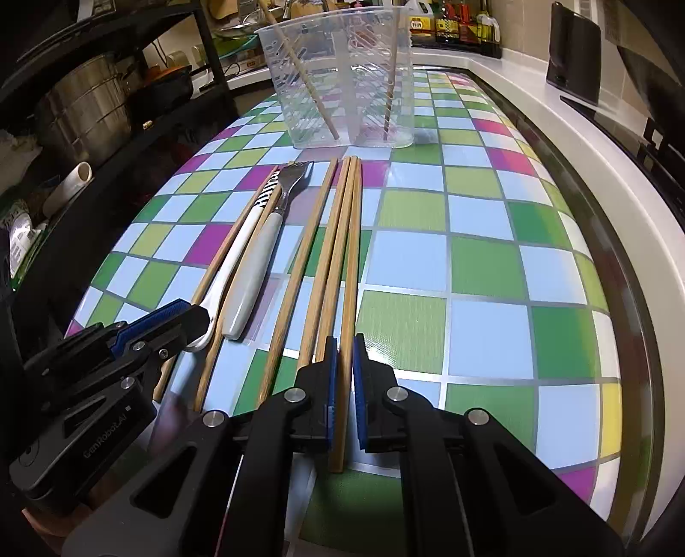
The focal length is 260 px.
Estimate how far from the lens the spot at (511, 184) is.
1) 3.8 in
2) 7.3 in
2)
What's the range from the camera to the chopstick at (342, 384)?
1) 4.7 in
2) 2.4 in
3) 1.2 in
1)
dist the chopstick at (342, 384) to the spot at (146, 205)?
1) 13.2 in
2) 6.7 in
1)
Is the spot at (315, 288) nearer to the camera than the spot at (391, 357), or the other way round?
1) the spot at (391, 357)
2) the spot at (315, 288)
1)
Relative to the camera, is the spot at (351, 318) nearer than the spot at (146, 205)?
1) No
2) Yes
2)
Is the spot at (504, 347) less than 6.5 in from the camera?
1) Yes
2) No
1)
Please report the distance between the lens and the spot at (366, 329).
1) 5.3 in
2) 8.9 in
1)
